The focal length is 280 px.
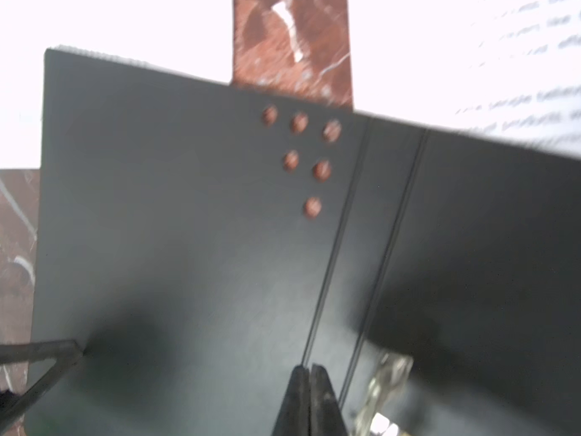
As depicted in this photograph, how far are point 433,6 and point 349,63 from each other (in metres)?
0.032

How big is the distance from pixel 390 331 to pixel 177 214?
0.118 meters

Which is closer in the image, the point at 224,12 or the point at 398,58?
the point at 398,58

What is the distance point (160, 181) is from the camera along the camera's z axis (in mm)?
161

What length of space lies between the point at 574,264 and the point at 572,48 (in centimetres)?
5.8

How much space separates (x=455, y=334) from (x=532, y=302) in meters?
0.025

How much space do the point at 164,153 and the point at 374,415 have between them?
153mm

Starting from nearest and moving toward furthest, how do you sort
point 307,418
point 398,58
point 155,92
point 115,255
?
point 307,418 → point 398,58 → point 155,92 → point 115,255

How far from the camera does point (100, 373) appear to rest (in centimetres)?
20.4

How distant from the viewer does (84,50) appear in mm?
192

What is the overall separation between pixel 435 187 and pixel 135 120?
0.162 meters

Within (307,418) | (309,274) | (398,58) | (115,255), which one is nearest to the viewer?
(307,418)

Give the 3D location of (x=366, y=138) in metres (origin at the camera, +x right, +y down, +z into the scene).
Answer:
(0.029, -0.028, 0.106)

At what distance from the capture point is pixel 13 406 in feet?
0.680

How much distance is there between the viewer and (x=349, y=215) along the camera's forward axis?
110 mm

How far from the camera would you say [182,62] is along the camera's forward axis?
15.0cm

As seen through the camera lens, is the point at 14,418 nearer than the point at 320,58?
No

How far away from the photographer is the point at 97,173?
0.622 feet

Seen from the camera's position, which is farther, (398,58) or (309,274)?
(309,274)

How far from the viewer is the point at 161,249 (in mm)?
164

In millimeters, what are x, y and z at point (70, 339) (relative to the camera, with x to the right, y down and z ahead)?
(-162, 84, 220)

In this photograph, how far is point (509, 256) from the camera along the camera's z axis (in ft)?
0.280

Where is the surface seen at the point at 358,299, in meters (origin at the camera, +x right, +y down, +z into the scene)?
(0.027, 0.030, 0.110)
